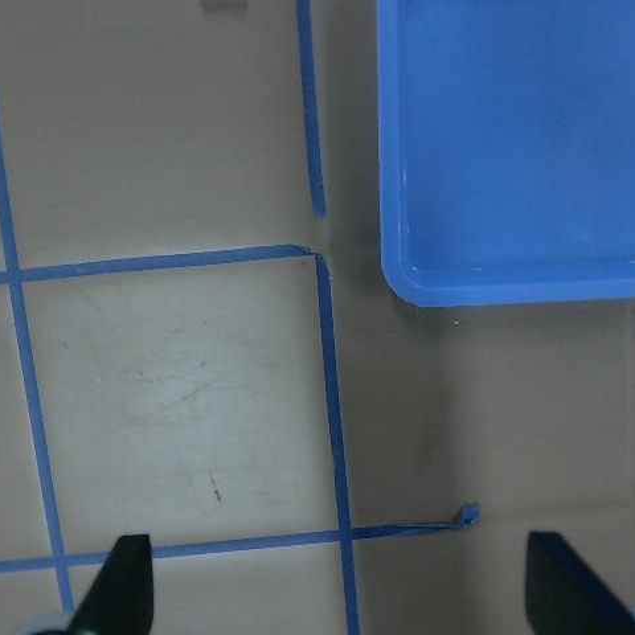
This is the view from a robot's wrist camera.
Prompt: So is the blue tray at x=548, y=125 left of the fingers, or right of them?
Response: right

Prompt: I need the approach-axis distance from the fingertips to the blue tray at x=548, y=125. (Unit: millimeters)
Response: 324

